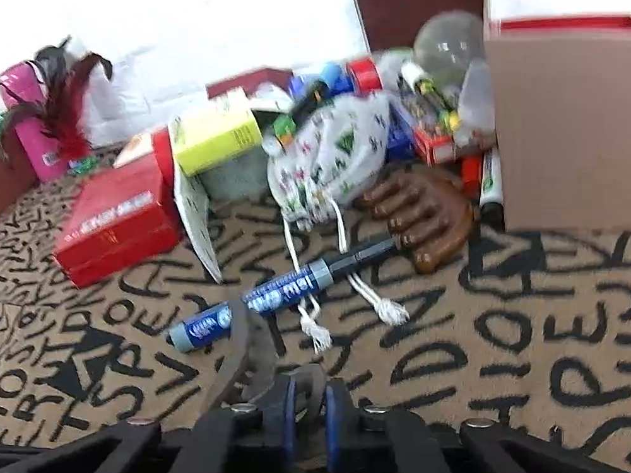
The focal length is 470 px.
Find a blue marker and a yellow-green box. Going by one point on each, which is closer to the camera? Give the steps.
Blue marker: at (281, 289), depth ≈ 26.5 cm
Yellow-green box: at (218, 132), depth ≈ 33.8 cm
Compare the depths: 26.5 < 33.8
Answer: blue marker
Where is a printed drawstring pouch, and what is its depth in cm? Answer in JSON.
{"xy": [331, 151], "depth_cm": 30.1}
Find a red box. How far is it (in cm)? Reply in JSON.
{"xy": [117, 226], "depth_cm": 33.5}
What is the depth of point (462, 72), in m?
0.381
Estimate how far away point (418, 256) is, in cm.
25.5
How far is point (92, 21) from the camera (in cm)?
52.0
